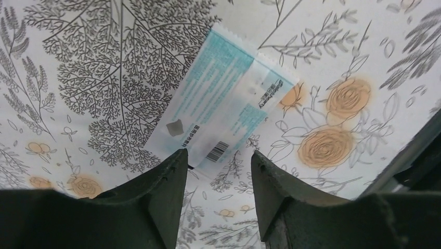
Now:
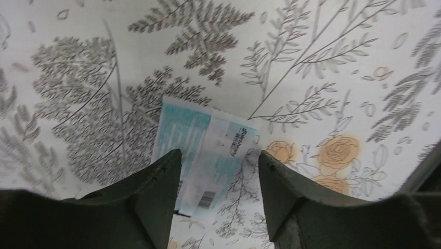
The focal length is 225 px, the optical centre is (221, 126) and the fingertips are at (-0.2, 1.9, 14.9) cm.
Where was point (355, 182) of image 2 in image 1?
[361, 136]
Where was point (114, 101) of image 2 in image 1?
[114, 12]
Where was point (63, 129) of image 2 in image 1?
[55, 44]
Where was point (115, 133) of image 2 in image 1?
[113, 54]
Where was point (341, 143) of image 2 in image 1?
[353, 87]
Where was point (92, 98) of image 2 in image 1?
[90, 5]
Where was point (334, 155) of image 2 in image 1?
[343, 101]
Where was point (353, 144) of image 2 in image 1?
[365, 90]
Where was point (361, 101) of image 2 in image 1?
[381, 37]
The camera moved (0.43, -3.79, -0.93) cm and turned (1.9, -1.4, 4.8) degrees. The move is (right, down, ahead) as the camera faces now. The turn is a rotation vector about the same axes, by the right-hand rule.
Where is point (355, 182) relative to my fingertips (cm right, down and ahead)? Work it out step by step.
In image 1: (361, 136)
Lens distortion: small
With the camera's turn undone = (361, 136) rotated by (-1.9, 1.4, -4.8) degrees = (370, 132)
Disparity in y = 132 − 182 = -50 px
Pixels from centre = 132 − 126 = 6 px
Depth = (focal length × move down − pixels from centre × move ahead) / disparity = (225 × (-3.79) − 6 × (-0.93)) / (-50) = (-852.75 − (-5.58)) / (-50) = -847.17 / (-50) = 16.9 cm
Right of the camera = (x − centre x) × depth / focal length = (355 − 221) × 16.9 / 225 = 10.1 cm
Down from the camera = (y − centre y) × depth / focal length = (182 − 126) × 16.9 / 225 = 4.2 cm
Offset = (right, down, depth) − fingertips = (10.1, 4.2, 16.9) − (-0.2, 1.9, 14.9) = (10.3, 2.3, 2.0) cm
Between the fingers? no
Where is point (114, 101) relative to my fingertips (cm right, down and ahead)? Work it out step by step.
In image 1: (114, 12)
Lens distortion: small
With the camera's turn undone = (114, 12) rotated by (-1.9, 1.4, -4.8) degrees = (114, 31)
Disparity in y = 31 − 101 = -70 px
Pixels from centre = 31 − 126 = -95 px
Depth = (focal length × move down − pixels from centre × move ahead) / disparity = (225 × (-3.79) − (-95) × (-0.93)) / (-70) = (-852.75 − 88.35) / (-70) = -941.1 / (-70) = 13.4 cm
Right of the camera = (x − centre x) × depth / focal length = (114 − 221) × 13.4 / 225 = -6.4 cm
Down from the camera = (y − centre y) × depth / focal length = (101 − 126) × 13.4 / 225 = -1.5 cm
Offset = (right, down, depth) − fingertips = (-6.4, -1.5, 13.4) − (-0.2, 1.9, 14.9) = (-6.2, -3.4, -1.5) cm
Between the fingers? no
